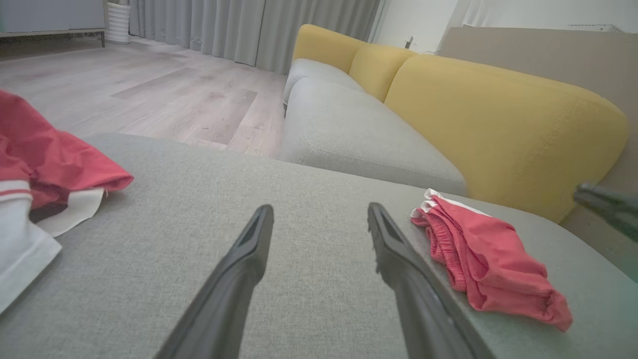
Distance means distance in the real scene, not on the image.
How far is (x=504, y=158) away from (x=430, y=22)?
168.4 cm

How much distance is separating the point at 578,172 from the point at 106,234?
1.028 m

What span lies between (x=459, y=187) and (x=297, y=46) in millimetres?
2540

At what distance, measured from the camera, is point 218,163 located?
1.244 ft

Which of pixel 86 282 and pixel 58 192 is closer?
pixel 86 282

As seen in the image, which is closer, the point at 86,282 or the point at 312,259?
the point at 86,282

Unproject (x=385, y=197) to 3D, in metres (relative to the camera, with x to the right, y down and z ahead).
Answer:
(0.114, 0.012, 0.415)

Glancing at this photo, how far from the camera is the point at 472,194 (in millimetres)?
789

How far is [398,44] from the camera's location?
232.2 centimetres

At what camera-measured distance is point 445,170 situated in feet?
2.452

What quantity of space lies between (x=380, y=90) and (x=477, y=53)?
23.22 inches

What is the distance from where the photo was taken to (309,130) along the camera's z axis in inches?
28.43

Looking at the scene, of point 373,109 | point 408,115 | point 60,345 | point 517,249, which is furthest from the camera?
point 408,115

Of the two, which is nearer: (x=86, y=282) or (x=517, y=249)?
(x=86, y=282)

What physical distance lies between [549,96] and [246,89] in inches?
85.40

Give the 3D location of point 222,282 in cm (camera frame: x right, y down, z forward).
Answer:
(-2.7, 2.6, 6.8)

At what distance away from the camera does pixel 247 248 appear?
0.082 m

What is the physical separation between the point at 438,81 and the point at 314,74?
890 mm

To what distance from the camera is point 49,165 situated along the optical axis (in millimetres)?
203

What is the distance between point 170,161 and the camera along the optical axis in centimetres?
34.8

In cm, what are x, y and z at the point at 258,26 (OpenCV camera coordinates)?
(-79.1, -217.1, 316.7)

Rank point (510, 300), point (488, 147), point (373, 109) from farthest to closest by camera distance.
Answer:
point (373, 109) > point (488, 147) > point (510, 300)

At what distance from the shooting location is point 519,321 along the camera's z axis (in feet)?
0.839
